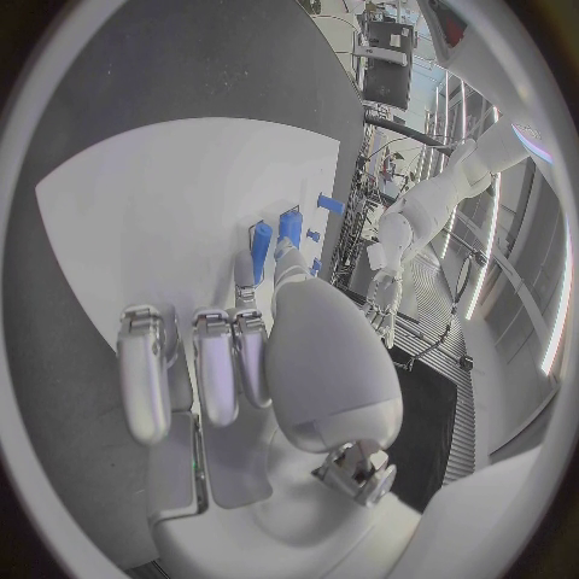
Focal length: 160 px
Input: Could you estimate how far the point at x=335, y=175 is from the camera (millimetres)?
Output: about 327 millimetres
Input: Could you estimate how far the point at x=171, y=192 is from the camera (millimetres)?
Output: about 72 millimetres
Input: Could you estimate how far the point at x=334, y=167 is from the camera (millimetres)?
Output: about 290 millimetres
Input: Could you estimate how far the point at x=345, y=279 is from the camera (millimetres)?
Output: about 821 millimetres
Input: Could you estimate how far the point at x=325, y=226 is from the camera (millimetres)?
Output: about 359 millimetres
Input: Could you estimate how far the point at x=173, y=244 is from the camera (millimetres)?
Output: about 84 millimetres
